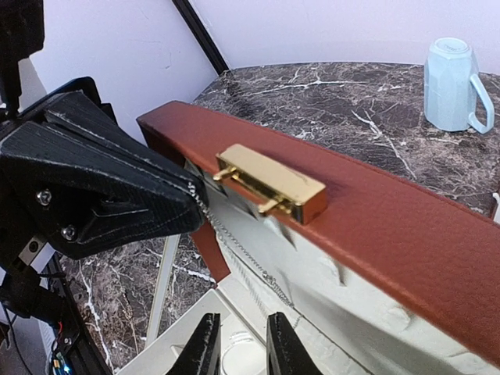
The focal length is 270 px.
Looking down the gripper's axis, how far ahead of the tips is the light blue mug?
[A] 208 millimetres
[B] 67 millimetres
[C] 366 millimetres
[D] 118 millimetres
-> A
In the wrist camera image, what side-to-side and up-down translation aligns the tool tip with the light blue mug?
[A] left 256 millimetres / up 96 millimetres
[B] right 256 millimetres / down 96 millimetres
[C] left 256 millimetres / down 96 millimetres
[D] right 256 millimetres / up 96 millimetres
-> D
